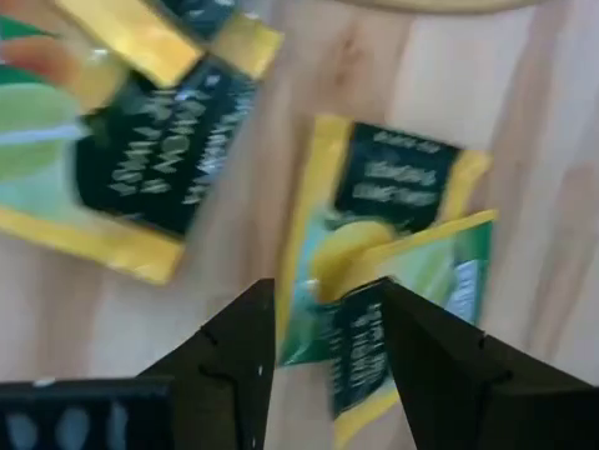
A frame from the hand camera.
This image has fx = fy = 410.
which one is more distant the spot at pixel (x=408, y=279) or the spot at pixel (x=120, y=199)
The spot at pixel (x=408, y=279).
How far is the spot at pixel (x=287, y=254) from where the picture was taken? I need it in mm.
~113 millimetres.
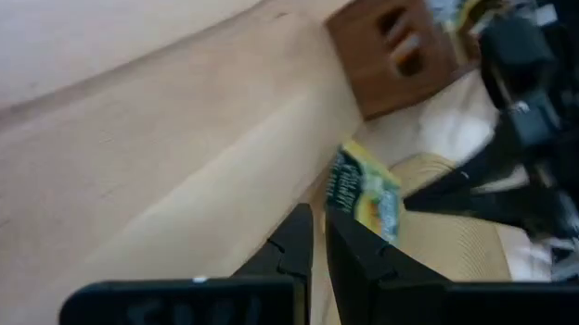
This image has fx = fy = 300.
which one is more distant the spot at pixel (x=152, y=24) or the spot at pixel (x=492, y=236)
The spot at pixel (x=492, y=236).
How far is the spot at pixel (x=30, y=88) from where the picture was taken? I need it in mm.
~97 millimetres.
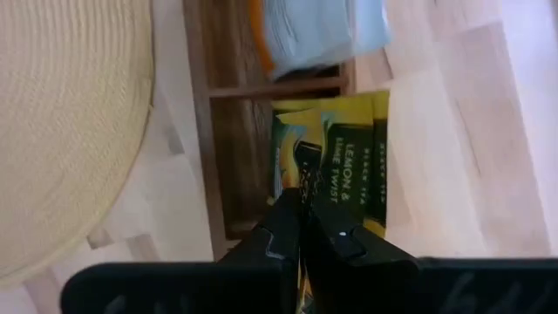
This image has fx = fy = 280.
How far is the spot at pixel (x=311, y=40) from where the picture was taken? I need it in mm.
~111 millimetres.
